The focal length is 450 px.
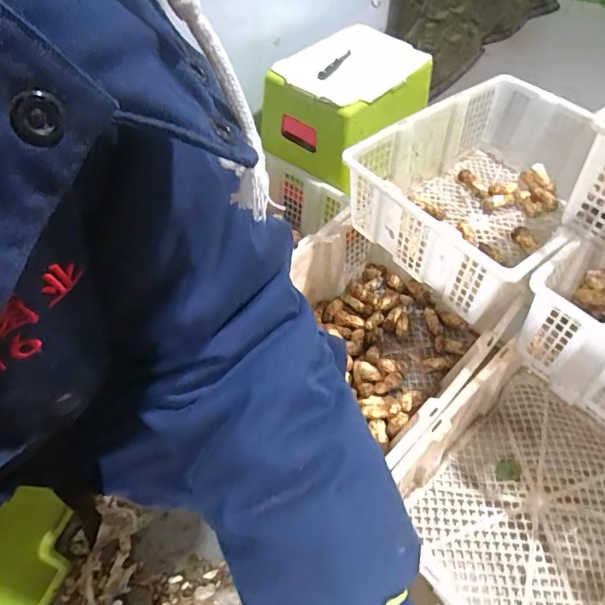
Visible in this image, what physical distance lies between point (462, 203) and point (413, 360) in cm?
33.9

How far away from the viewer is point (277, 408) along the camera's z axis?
0.269 metres

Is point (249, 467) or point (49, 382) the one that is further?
point (249, 467)

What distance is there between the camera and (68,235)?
15.7 centimetres

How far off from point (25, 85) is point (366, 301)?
857mm

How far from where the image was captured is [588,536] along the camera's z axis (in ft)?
2.277

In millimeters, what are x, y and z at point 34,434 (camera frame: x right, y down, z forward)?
(-128, 63, 222)

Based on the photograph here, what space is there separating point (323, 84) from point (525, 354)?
699 millimetres

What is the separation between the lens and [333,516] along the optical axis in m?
0.249

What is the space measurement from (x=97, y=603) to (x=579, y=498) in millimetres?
731

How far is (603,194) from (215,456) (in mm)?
597

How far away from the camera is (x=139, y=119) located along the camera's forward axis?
13.0cm

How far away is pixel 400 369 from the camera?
33.23 inches

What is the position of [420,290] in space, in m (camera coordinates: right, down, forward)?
(0.255, -0.026, 0.960)

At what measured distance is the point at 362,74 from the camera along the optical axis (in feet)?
3.217

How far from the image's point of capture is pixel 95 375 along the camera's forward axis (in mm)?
218

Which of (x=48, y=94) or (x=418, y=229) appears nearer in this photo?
(x=48, y=94)

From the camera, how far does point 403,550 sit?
9.71 inches

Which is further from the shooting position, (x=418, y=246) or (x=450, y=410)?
(x=418, y=246)

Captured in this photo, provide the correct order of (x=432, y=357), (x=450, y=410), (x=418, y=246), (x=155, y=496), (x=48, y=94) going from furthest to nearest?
(x=432, y=357)
(x=418, y=246)
(x=450, y=410)
(x=155, y=496)
(x=48, y=94)

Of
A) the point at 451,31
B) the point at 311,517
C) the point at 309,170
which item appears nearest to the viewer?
the point at 311,517

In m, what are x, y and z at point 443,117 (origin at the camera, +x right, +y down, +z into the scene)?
(0.279, -0.365, 0.865)

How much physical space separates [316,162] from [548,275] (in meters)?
0.534
